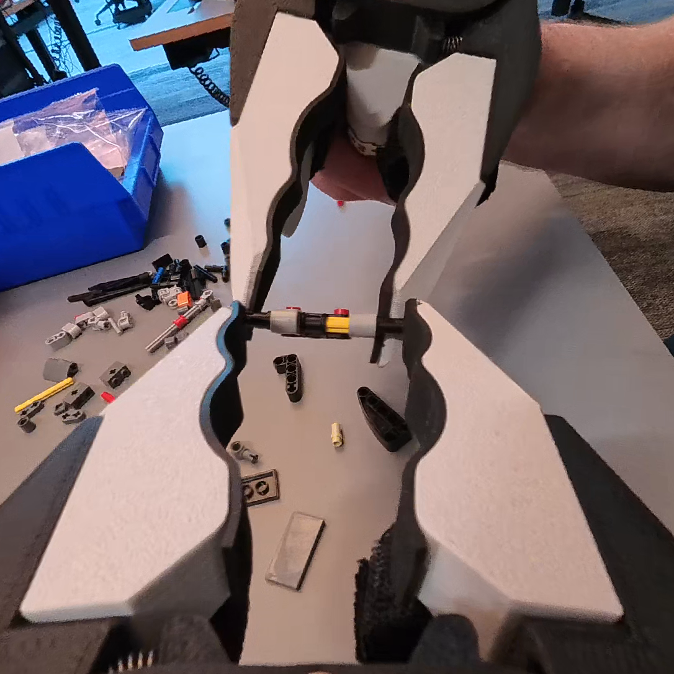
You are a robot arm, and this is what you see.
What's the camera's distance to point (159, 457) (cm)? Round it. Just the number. 8
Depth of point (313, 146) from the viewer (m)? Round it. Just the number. 0.18
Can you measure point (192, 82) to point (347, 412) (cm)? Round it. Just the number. 360
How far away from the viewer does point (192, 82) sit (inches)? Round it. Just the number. 130
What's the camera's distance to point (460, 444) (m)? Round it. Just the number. 0.09
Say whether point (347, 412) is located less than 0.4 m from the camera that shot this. yep
